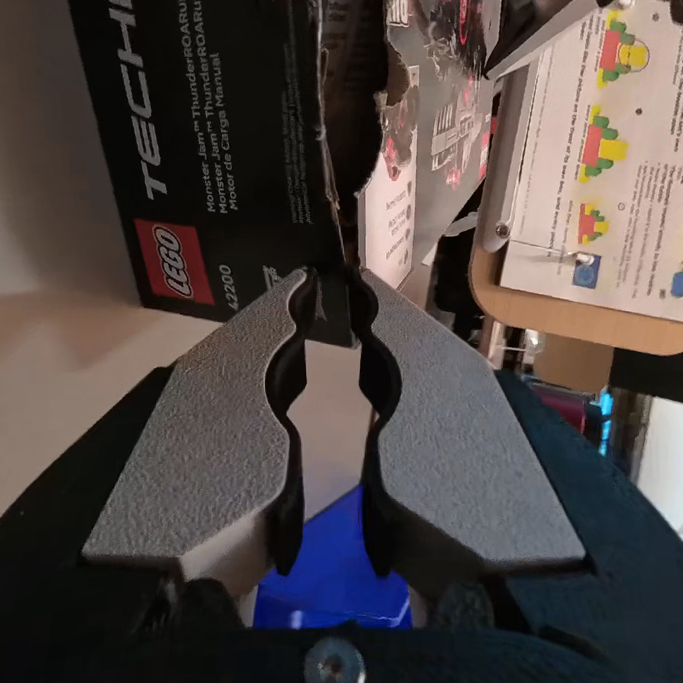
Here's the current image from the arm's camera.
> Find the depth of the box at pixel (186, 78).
0.139 m.
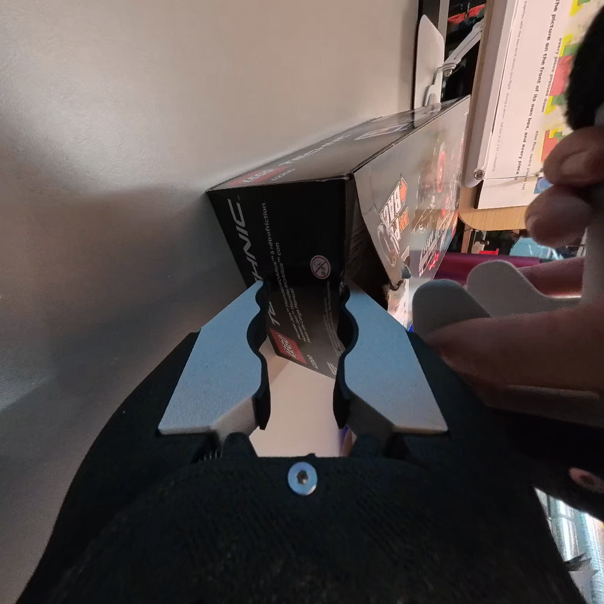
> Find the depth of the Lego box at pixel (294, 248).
0.121 m.
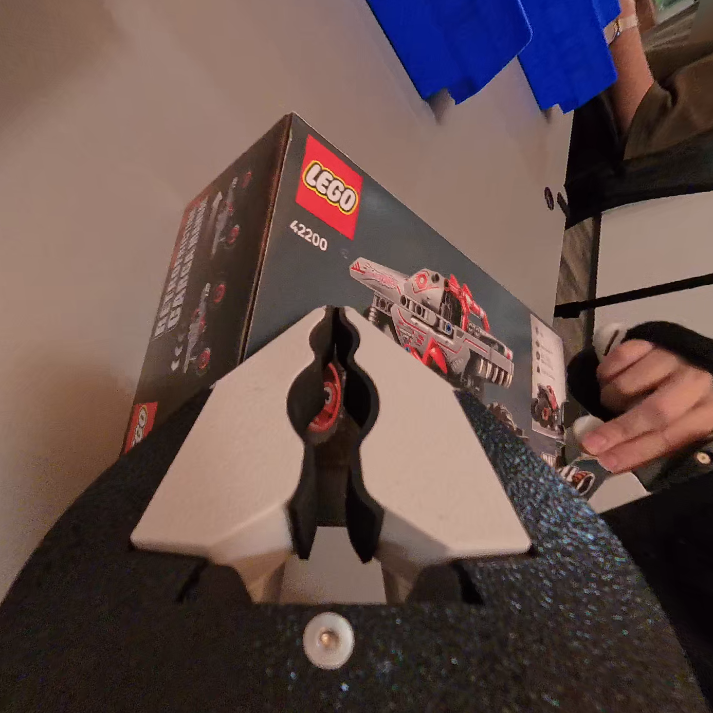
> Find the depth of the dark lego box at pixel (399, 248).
0.182 m.
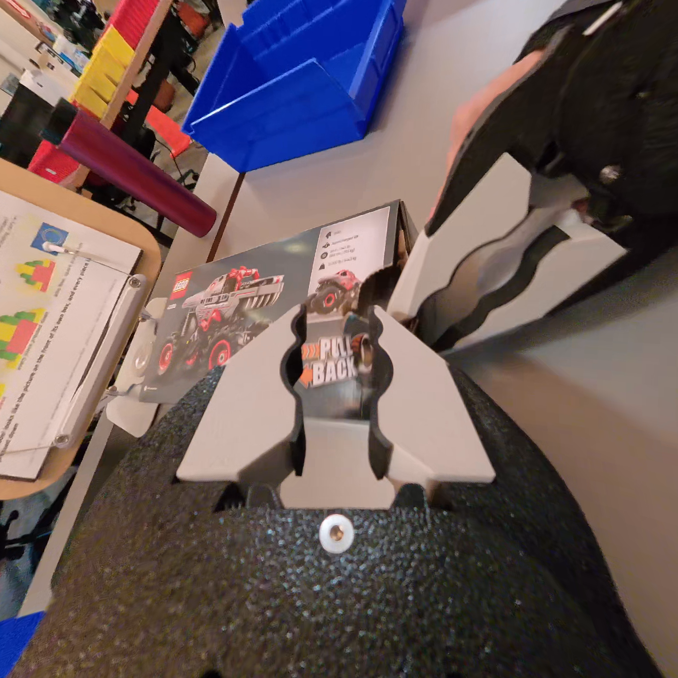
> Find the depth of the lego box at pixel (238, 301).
0.236 m.
